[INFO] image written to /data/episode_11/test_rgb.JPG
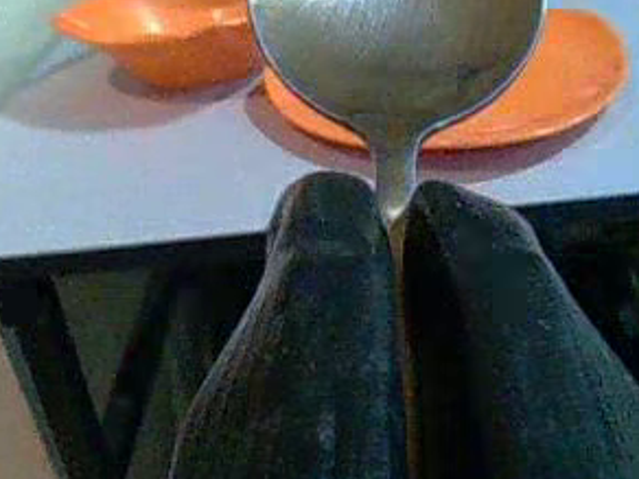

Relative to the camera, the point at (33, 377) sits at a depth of 0.579 metres.
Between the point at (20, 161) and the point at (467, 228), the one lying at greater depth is the point at (20, 161).
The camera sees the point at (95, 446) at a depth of 0.618 metres.
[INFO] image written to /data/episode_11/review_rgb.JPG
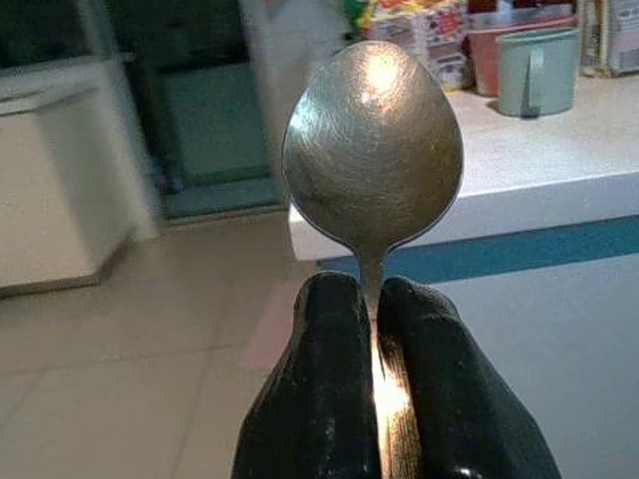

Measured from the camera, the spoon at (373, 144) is 0.120 metres away.
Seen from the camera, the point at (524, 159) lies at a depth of 0.433 metres.
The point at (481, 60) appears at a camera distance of 0.682 metres.
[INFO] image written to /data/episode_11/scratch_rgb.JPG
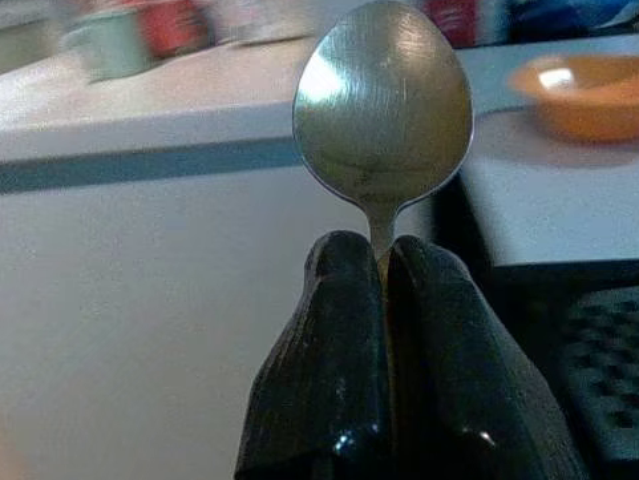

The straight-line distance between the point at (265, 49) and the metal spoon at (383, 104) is 0.726 metres.
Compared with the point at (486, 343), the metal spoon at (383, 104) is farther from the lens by 0.056 metres.
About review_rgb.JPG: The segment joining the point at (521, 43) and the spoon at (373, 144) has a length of 0.495 metres.
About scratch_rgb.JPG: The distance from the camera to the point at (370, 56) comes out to 0.124 metres.
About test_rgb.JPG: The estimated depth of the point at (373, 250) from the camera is 0.081 metres.
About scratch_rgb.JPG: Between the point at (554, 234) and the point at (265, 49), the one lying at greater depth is the point at (265, 49).
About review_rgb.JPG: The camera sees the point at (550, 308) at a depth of 0.422 metres.
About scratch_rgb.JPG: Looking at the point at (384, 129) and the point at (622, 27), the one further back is the point at (622, 27).
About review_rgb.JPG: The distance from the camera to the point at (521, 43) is 0.542 metres.
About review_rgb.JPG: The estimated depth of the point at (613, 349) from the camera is 0.441 metres.
